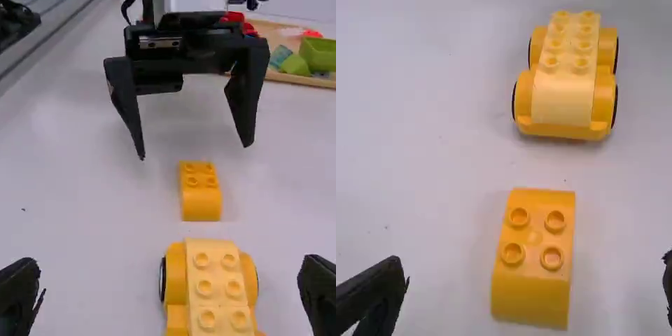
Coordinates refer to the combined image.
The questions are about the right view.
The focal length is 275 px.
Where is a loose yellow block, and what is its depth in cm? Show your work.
Pixel: (530, 295)
Endpoints: (495, 254), (572, 261)
Apparent span = √((572 - 495)² + (261 - 254)²) = 77 px
Real span ≈ 3.2 cm
Distance = focal length × real span / apparent span = 275 × 3.2 / 77 = 11.4 cm
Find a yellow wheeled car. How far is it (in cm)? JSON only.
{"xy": [562, 98], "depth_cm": 14.2}
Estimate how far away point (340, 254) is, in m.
0.143
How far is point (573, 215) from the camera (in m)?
0.121
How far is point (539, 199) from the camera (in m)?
0.128
